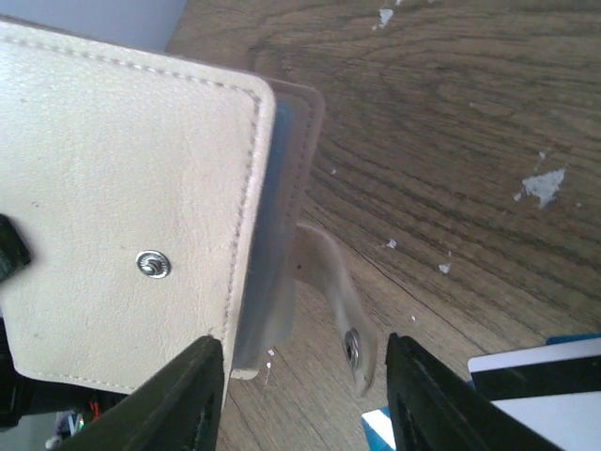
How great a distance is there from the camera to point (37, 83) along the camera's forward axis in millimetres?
75

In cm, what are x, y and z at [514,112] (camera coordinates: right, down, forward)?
(10.9, -5.7, 18.3)

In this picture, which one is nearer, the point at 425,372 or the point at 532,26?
the point at 425,372

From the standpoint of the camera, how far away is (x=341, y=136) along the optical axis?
0.830 feet

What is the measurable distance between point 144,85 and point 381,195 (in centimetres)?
16.8

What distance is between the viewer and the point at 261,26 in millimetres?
354

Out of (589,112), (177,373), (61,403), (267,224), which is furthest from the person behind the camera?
(61,403)

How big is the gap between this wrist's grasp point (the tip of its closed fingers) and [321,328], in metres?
0.13

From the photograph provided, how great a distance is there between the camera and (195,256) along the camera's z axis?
92 mm

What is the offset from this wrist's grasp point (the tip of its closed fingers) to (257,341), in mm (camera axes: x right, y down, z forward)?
(-15, 3, 22)

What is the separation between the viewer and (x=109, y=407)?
33.9cm

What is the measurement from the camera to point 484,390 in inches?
6.36

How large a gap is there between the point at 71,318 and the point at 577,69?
0.754 ft

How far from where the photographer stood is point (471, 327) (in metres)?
0.17

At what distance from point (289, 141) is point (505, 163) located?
0.467 feet

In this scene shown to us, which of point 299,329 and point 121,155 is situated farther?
point 299,329

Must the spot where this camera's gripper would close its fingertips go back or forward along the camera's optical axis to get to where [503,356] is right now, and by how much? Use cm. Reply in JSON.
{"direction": "forward", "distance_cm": 6.5}

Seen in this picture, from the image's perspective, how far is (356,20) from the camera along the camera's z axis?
0.892 feet

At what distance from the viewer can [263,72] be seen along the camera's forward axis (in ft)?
1.09

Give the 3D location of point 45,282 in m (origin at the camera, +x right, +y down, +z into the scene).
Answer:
(-0.071, 0.016, 0.101)

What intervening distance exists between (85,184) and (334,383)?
6.90 inches

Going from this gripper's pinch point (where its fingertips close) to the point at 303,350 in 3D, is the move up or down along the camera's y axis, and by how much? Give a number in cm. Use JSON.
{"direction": "down", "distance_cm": 4.4}

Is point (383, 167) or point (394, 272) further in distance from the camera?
point (383, 167)

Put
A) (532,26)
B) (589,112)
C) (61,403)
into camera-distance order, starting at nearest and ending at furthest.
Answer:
(589,112), (532,26), (61,403)

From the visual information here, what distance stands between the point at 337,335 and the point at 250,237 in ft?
0.49

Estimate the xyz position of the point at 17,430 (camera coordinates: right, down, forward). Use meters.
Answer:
(-0.381, 0.278, 0.492)

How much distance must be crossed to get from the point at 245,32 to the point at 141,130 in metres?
0.34
